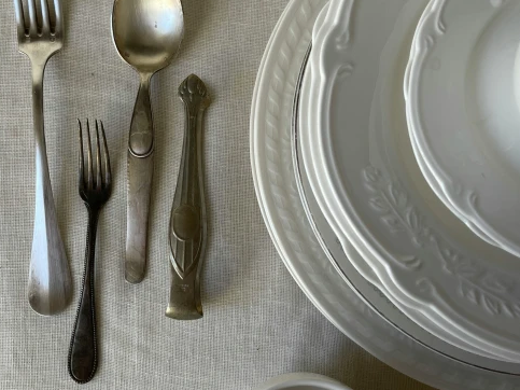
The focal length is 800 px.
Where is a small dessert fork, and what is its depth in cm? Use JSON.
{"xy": [94, 204], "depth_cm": 39.6}
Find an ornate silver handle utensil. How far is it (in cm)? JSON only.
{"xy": [190, 208], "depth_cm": 39.3}
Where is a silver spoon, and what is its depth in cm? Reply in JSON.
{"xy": [148, 56], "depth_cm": 39.9}
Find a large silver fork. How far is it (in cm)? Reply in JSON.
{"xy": [40, 52], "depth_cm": 40.1}
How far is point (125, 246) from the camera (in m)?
0.396
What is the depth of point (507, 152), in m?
0.308
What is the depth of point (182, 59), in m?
0.403
